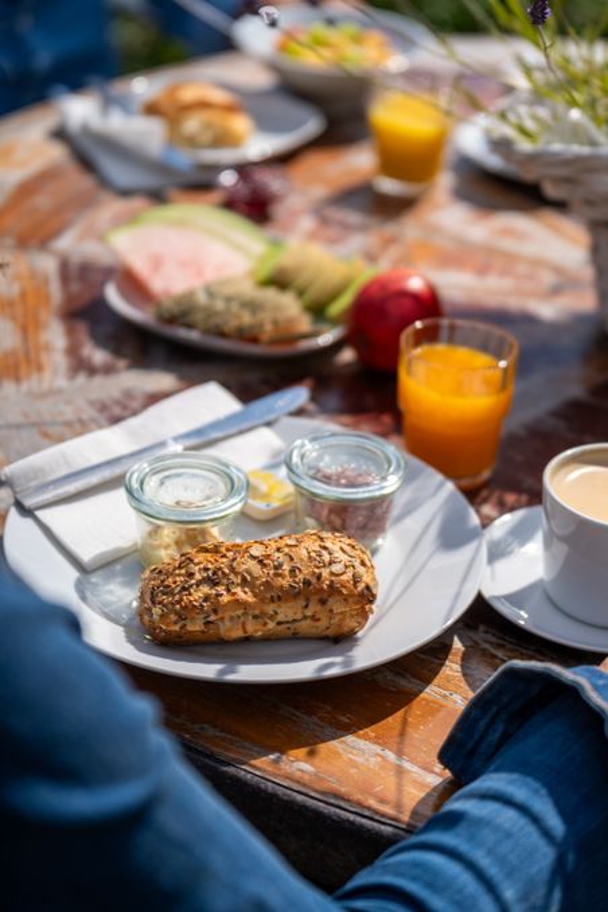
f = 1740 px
Prompt: Which is at less depth: the white plate with rolls located at (264, 112) or the glass of orange juice located at (456, 394)?
Response: The glass of orange juice.

Prompt: How far from the camera would you say the seeded bread roll located at (260, 591) is?
Response: About 0.938 meters.

Prompt: Which is farther out, the butter knife or the point at (10, 775)?
Response: The butter knife.

